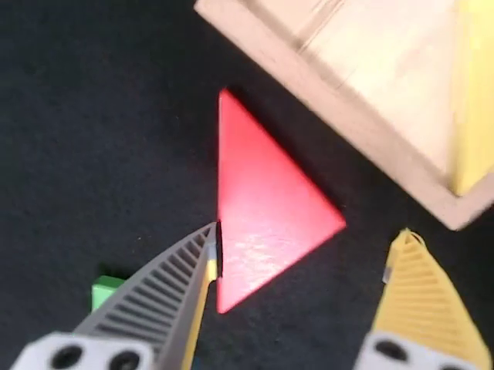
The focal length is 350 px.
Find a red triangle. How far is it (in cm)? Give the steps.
Position in the image: (262, 209)
Edge pixels: (218, 201), (330, 202)
Span in pixels = √((330 - 218)² + (202 - 201)²) = 112 px
Actual span ≈ 4.3 cm
Depth = focal length × actual span / span in pixels = 350 × 4.3 / 112 = 13.4 cm
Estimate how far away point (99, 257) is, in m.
0.16
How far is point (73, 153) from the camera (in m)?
0.14
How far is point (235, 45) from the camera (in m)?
0.12
